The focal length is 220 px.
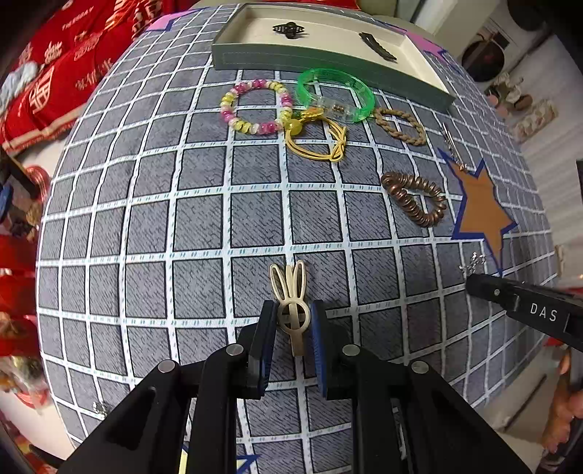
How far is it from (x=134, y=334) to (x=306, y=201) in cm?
15.0

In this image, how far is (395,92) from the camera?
0.197 m

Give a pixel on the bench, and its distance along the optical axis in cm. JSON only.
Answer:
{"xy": [204, 219], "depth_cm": 13.8}

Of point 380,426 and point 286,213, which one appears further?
point 286,213

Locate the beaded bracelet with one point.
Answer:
(252,106)

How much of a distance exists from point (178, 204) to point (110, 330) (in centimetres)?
10.4

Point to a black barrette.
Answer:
(378, 46)

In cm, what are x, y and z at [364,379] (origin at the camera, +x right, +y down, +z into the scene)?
(2.3, 4.3, 6.2)

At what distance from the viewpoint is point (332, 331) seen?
0.302ft

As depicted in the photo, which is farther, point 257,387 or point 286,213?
point 286,213

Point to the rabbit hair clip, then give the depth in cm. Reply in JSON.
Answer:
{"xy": [291, 303], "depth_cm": 12.9}

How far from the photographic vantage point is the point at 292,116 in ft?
0.534

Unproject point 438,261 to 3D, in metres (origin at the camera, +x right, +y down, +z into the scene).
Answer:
(0.118, 0.010, 0.156)

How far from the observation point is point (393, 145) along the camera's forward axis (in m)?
0.176

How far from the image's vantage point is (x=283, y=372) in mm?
123

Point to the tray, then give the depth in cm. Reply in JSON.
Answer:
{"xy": [328, 62], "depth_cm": 16.9}

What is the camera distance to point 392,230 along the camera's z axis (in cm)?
15.5

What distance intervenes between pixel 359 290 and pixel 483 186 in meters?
0.217

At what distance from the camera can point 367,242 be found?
5.90 inches

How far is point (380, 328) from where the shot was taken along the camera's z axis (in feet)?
0.452

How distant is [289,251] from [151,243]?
9.4 cm

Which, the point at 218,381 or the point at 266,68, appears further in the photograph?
the point at 266,68
